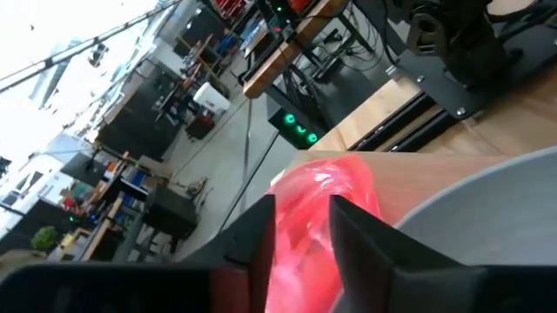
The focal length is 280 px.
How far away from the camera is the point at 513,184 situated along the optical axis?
0.101m

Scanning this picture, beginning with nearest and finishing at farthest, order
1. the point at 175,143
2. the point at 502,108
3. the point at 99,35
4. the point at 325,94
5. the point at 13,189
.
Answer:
1. the point at 502,108
2. the point at 325,94
3. the point at 13,189
4. the point at 99,35
5. the point at 175,143

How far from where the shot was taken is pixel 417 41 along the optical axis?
1.067ft

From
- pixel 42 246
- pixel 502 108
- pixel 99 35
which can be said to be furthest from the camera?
pixel 99 35

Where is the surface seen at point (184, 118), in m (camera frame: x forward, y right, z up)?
(5.336, -1.827, 0.763)

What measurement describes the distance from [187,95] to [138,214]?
2613mm

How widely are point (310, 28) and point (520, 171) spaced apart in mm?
1284

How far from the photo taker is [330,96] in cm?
221.0

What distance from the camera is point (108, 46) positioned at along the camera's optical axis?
14.944ft

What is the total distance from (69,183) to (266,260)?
4466 millimetres

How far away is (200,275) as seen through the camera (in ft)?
0.112

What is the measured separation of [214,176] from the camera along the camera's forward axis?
12.172ft

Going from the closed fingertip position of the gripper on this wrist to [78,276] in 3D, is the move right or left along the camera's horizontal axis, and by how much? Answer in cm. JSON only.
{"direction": "left", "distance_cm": 3.4}

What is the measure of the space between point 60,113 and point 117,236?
242.0 centimetres

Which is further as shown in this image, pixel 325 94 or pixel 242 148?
pixel 242 148

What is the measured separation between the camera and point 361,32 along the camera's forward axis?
7.899ft

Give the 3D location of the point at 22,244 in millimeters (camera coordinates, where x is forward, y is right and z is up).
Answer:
(2970, -2751, -916)

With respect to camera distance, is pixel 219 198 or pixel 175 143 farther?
pixel 175 143

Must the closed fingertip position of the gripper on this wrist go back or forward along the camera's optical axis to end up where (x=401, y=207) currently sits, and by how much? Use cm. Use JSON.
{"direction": "forward", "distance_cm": 5.6}

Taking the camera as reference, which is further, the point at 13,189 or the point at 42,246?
the point at 13,189

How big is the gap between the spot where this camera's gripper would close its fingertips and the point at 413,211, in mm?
44

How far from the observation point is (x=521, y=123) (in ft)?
0.942

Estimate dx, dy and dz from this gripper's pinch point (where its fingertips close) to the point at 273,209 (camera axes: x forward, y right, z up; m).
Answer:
(-0.019, -0.012, 0.003)

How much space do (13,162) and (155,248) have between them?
2042 mm

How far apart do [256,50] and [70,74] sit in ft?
13.968

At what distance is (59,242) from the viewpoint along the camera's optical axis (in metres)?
2.968

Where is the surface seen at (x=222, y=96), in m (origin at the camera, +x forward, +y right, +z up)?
(5.008, -1.032, 1.102)
